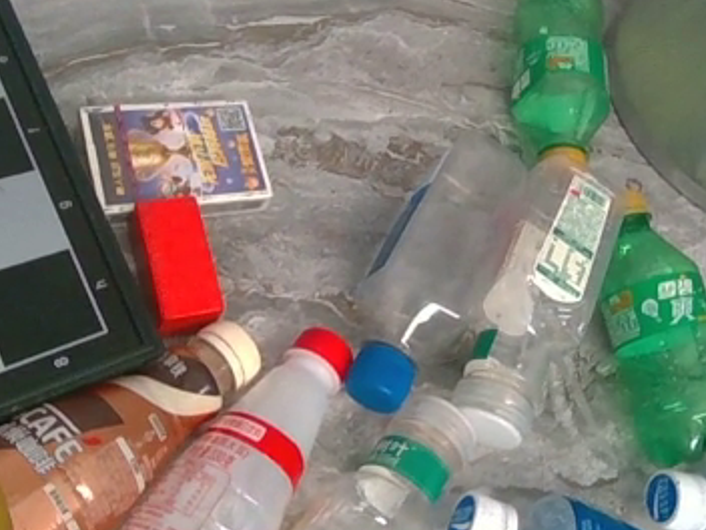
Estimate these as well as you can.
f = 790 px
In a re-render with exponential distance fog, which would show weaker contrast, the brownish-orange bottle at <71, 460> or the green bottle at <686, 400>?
the green bottle
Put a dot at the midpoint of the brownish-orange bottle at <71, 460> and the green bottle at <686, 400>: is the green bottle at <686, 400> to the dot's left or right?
right
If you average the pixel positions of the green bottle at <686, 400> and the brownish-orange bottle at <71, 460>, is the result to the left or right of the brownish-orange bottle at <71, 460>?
right
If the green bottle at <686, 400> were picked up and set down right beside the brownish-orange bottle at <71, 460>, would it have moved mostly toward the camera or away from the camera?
toward the camera
